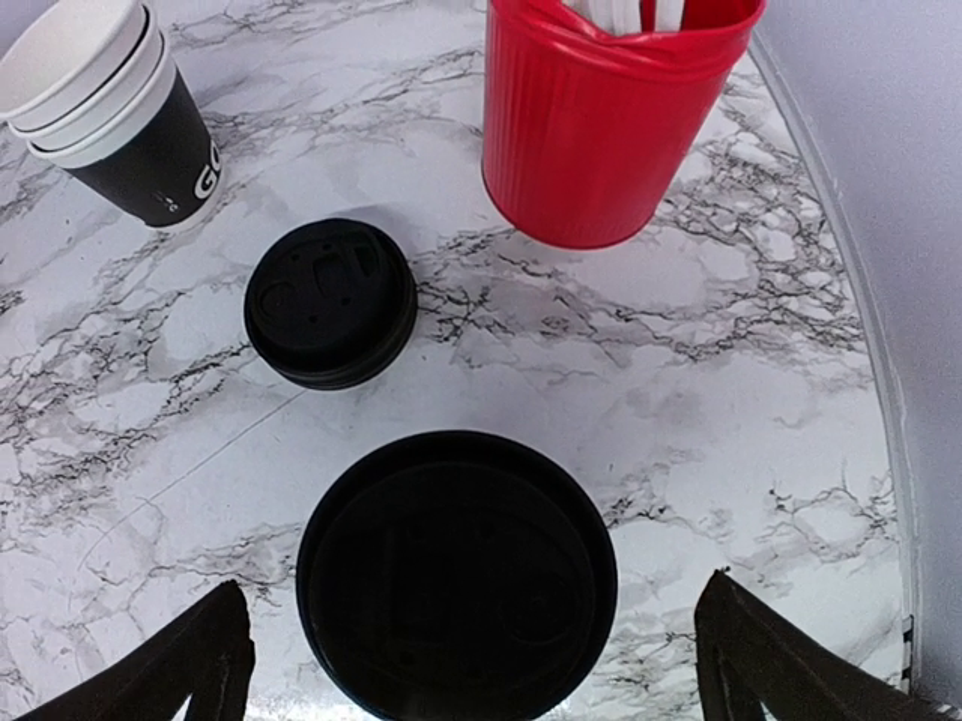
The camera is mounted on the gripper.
**Question:** From the camera's view, is it false that the red cup is to the right of the gripper?
**Answer:** no

**Question:** After a left-right flip of the image, is the red cup to the left or right of the black lid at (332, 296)?
**Answer:** left

**Question:** If the items were listed from top to bottom as they appear in the image, would the black lid come after the red cup?
**Answer:** yes

